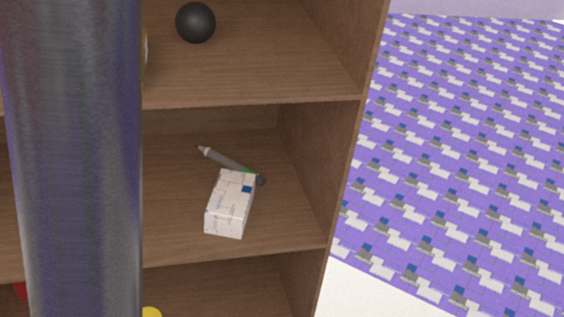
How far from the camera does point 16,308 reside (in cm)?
80.9

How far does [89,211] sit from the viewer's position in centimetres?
29.7

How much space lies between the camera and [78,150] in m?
0.278

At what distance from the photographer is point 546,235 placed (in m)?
2.531

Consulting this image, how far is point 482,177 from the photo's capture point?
281.6 cm

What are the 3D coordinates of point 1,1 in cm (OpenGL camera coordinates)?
(-12.1, 6.8, -24.9)

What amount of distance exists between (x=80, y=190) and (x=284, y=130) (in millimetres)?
559

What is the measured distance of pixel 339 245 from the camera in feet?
7.649

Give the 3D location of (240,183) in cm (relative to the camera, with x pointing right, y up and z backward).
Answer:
(-5.1, -3.1, -70.9)

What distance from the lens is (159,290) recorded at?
34.03 inches

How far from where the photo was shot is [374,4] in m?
0.529
